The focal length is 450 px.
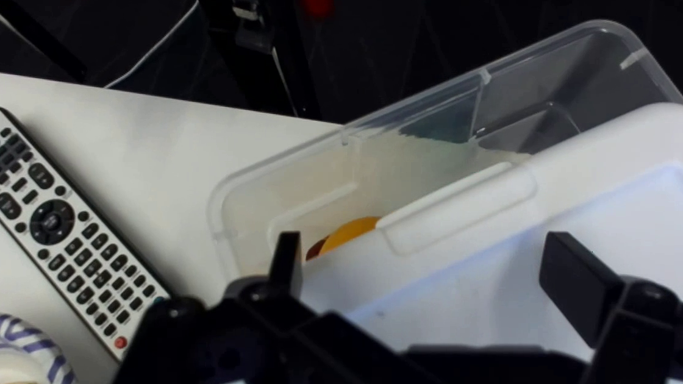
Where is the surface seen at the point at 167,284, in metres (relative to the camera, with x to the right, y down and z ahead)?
(-0.109, 0.058, 0.279)

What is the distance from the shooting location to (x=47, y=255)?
0.276m

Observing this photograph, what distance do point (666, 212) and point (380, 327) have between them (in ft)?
0.384

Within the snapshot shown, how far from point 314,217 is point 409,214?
0.082 m

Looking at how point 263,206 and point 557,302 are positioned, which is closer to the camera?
point 557,302

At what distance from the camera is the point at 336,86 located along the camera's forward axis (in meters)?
1.035

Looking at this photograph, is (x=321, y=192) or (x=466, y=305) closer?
(x=466, y=305)

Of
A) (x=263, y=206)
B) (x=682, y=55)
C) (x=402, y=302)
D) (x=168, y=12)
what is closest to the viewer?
(x=402, y=302)

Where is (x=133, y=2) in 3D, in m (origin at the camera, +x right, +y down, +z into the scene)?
(-0.550, -0.502, 1.183)

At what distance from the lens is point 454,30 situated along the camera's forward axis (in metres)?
1.048

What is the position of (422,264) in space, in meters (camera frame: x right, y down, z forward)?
(0.030, 0.027, 0.168)

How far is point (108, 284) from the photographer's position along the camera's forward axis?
0.876 ft

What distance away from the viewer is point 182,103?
313 mm

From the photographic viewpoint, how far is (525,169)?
17.1cm

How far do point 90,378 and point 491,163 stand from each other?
278 millimetres

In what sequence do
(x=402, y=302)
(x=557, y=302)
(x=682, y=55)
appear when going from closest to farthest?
(x=557, y=302) < (x=402, y=302) < (x=682, y=55)

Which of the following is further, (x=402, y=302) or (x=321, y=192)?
(x=321, y=192)

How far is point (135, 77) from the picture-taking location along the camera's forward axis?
3.696ft

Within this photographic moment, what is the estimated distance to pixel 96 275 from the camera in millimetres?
270

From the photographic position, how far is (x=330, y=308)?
6.58 inches

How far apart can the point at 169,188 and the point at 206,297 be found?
77mm

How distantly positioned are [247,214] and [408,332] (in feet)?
0.277

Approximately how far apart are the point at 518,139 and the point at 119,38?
3.873 feet
